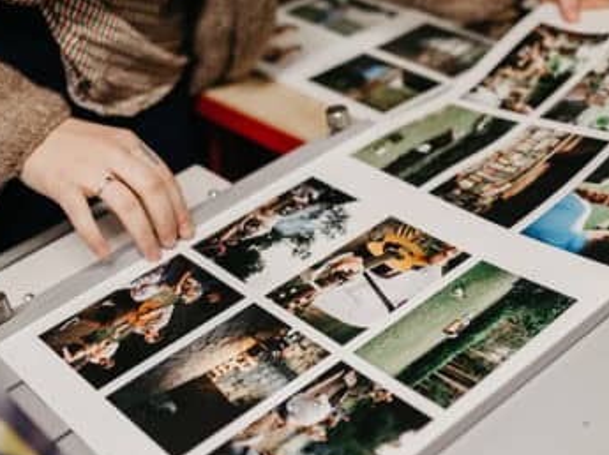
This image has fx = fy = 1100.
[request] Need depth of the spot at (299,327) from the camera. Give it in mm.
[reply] 766 millimeters.
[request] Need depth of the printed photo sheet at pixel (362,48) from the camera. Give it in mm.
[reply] 1118 millimeters.
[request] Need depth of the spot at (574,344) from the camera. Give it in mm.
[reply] 732 millimeters.
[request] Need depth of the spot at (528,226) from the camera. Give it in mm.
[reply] 819 millimeters.
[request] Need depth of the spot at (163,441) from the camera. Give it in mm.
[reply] 701 millimeters.
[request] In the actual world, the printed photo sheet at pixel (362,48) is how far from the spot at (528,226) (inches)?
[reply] 15.1 inches.
